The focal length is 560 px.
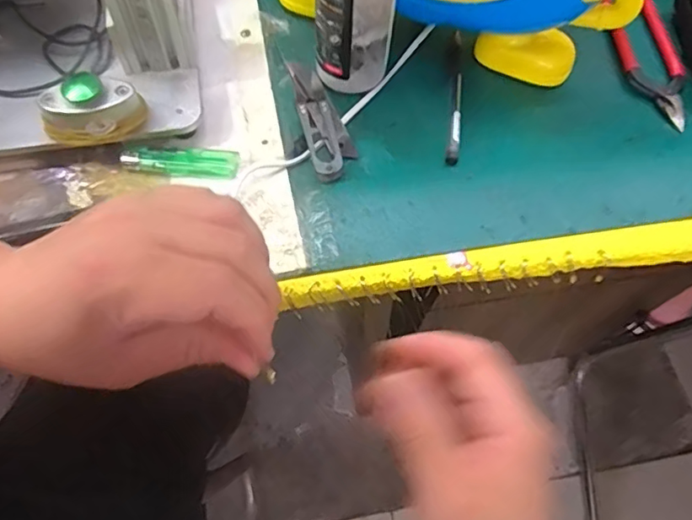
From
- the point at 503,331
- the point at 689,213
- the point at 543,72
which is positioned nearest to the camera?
the point at 689,213

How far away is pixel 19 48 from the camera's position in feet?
1.27

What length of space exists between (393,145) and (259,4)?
0.17 metres

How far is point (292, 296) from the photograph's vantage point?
0.33 metres

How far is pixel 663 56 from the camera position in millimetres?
429

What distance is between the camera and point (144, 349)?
0.23m

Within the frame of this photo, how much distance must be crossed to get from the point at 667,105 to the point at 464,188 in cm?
17.6

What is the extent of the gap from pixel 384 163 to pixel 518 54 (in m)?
0.14

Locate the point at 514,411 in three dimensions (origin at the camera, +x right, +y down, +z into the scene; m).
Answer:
(0.077, 0.069, 0.263)

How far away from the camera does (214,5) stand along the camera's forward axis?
438 mm

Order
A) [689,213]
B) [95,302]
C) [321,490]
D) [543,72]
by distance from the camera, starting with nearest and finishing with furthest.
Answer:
[95,302], [689,213], [543,72], [321,490]

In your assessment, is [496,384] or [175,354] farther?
[496,384]

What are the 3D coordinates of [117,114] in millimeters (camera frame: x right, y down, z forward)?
(-144, -92, 347)

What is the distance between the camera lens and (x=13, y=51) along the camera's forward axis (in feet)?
1.27

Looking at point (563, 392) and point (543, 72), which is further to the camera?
point (563, 392)

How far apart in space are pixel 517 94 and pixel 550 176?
3.07 inches

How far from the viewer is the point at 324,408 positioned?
40.08 inches

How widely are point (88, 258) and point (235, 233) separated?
0.06 metres

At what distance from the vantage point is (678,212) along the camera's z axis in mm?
367

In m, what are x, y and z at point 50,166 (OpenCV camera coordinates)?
(-0.196, -0.062, 0.363)

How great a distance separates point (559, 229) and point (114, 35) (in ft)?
1.01

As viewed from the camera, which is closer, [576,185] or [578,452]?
[576,185]

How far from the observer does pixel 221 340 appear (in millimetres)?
239
